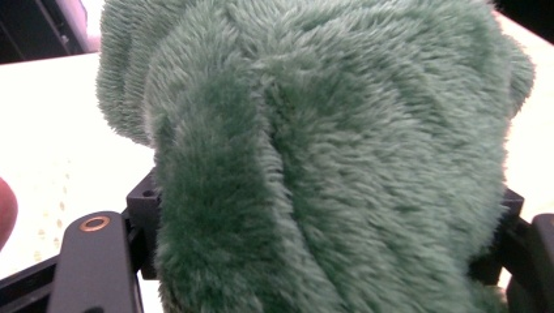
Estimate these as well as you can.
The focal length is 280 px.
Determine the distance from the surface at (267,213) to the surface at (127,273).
0.032 m
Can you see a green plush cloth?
yes
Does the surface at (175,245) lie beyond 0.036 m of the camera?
yes
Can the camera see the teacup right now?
no
